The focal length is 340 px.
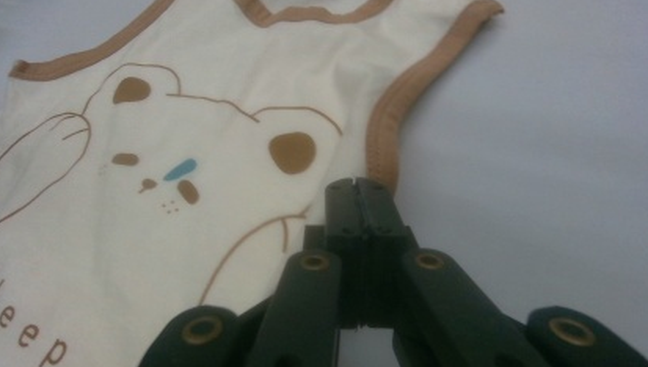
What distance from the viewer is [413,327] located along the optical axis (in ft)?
0.21

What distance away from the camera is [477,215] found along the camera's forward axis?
0.403 feet

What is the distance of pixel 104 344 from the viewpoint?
3.75 inches

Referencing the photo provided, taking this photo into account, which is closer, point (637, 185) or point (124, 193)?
point (637, 185)

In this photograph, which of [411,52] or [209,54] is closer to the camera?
[411,52]

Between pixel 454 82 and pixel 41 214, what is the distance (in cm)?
19.1

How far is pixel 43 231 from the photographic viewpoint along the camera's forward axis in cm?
13.6

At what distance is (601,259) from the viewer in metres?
0.11

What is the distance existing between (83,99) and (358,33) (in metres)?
0.16

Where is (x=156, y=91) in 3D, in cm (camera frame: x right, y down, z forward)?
(-9.1, -5.0, 18.4)

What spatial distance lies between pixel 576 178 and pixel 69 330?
174 mm

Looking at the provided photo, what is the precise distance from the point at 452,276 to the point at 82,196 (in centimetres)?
15.4

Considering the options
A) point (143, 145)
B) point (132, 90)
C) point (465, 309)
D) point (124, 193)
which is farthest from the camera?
point (132, 90)

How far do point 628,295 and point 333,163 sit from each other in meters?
0.10

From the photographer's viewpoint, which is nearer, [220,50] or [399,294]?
[399,294]

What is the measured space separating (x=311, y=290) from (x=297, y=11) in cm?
18.4

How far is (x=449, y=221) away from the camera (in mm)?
123

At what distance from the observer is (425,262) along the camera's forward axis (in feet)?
0.23

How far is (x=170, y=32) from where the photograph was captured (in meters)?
0.21

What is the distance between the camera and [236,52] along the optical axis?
0.618 feet

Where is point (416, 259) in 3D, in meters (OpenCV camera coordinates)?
(0.019, 0.016, 0.070)

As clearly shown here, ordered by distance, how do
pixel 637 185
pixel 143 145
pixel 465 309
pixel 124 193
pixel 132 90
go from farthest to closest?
pixel 132 90 → pixel 143 145 → pixel 124 193 → pixel 637 185 → pixel 465 309

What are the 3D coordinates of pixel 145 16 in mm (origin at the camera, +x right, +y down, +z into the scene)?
(-120, -112, 227)
